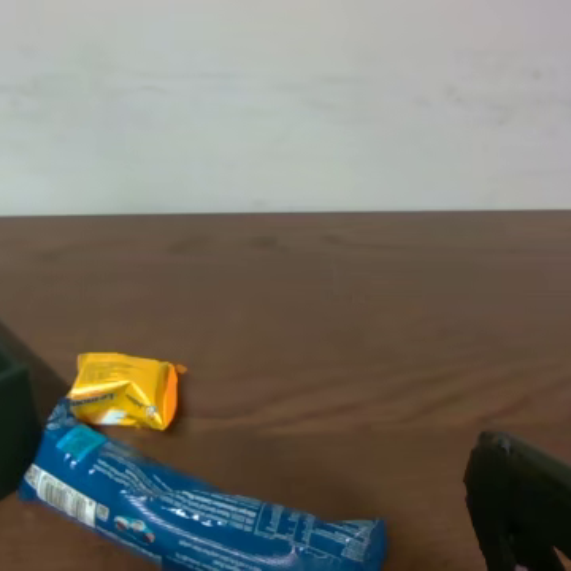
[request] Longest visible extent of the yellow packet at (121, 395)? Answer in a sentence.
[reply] Physically, the yellow packet at (121, 395) is about 62 mm in length.
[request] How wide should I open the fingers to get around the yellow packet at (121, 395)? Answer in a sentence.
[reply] The breadth of the yellow packet at (121, 395) is about 41 mm.
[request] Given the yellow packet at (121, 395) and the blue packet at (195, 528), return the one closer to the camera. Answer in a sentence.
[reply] In the comparison between the yellow packet at (121, 395) and the blue packet at (195, 528), the closer to the camera is the blue packet.
